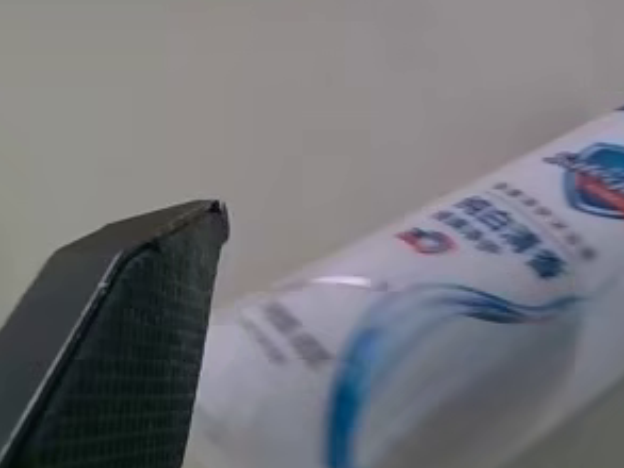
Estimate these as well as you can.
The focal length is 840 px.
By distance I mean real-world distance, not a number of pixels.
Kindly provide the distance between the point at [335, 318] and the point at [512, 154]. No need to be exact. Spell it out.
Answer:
eight centimetres
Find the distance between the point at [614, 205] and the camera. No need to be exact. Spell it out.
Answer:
fifteen centimetres
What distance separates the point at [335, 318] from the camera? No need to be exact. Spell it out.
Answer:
thirteen centimetres
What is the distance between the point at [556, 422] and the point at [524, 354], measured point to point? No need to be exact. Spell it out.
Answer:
two centimetres
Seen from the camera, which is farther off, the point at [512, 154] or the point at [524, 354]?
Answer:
the point at [512, 154]
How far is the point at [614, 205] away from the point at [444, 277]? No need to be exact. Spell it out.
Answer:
four centimetres
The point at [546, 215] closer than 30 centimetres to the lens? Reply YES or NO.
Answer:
YES
